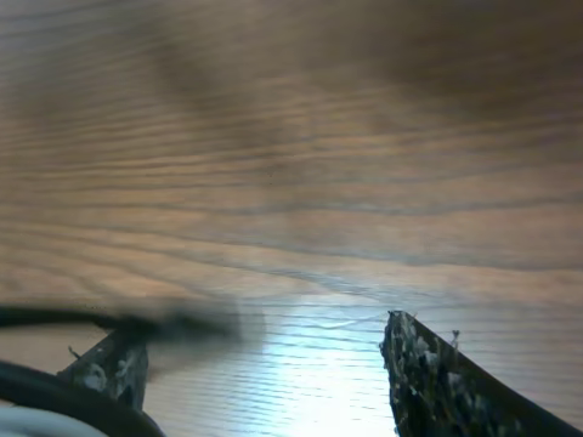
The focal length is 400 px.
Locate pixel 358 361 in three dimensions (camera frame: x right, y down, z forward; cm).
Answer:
(3.6, 7.8, 22.0)

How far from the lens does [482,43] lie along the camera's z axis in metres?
0.197

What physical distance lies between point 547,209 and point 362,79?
0.109 meters

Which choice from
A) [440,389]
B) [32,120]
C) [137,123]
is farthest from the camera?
[32,120]

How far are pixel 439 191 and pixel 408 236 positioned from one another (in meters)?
0.027

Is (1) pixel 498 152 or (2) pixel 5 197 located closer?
(1) pixel 498 152

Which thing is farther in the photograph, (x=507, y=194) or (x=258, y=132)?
(x=258, y=132)

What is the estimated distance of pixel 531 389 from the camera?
197mm

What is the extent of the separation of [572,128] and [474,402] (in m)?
0.172

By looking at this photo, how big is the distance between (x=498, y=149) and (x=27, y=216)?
0.319 m

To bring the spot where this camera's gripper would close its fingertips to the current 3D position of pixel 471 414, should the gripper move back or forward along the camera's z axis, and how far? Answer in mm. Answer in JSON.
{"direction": "back", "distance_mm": 31}

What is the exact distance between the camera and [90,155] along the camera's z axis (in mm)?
269

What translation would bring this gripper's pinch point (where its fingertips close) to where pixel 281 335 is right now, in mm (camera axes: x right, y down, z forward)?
(2, 34, 138)

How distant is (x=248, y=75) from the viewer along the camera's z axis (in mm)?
232

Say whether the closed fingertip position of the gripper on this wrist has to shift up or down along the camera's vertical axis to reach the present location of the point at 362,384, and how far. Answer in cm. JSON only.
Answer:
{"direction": "down", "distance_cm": 5.7}

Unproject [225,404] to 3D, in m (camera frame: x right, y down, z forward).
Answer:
(-0.042, 0.117, 0.245)

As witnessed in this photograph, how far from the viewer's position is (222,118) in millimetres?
238

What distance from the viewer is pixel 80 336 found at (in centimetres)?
27.8

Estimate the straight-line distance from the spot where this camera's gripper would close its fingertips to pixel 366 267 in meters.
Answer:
0.132

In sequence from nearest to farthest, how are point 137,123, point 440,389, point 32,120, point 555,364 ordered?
point 440,389
point 555,364
point 137,123
point 32,120

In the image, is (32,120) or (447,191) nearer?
(447,191)

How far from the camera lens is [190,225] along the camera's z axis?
0.247m

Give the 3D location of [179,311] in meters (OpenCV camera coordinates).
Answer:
(-0.073, 0.061, 0.252)

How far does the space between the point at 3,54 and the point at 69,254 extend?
6.68 inches

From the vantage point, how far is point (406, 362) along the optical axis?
87 mm

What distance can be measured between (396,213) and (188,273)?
13.2 cm

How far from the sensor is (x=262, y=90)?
0.230m
